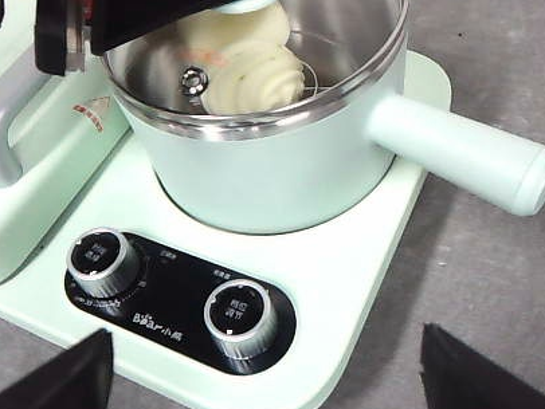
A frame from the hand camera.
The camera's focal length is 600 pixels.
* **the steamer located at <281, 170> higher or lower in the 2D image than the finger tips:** higher
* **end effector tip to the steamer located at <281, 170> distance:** 17.0 cm
